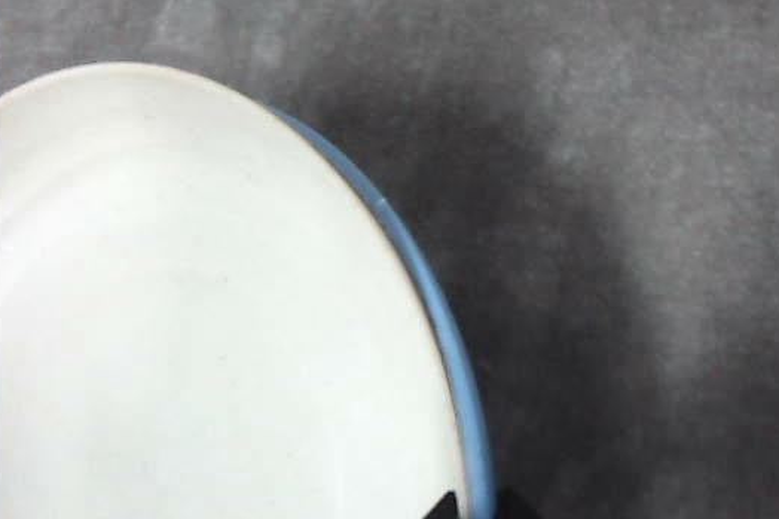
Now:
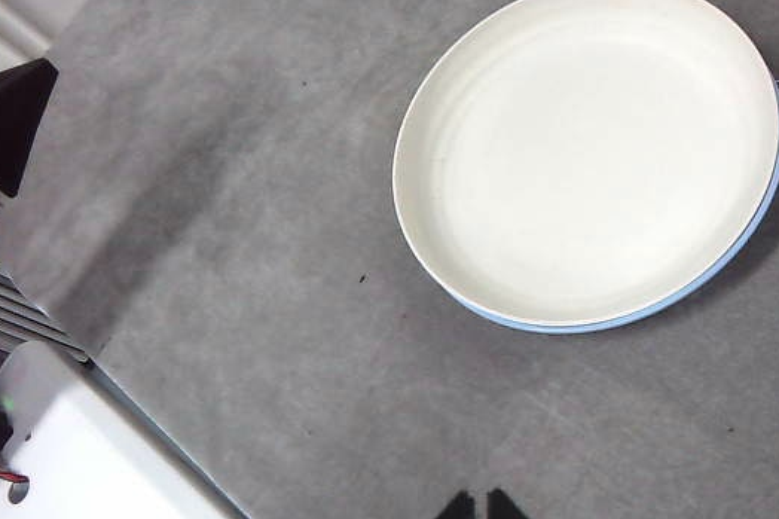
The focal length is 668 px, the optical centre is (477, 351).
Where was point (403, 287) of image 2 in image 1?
out of view
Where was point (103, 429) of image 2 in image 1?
out of view
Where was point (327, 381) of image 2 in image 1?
out of view
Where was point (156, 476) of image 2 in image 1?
out of view
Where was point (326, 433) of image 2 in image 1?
out of view
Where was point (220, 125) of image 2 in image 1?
out of view
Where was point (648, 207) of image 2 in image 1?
out of view
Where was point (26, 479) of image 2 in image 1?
out of view
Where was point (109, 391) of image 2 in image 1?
out of view
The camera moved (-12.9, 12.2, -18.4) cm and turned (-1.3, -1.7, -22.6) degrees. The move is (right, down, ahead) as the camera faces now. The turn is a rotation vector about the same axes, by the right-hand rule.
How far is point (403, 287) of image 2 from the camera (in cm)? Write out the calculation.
Same point in image 1: out of view, so can't triangulate
Estimated depth ~ 40.4 cm
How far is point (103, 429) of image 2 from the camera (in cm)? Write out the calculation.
Same point in image 1: out of view, so can't triangulate
Estimated depth ~ 45.0 cm
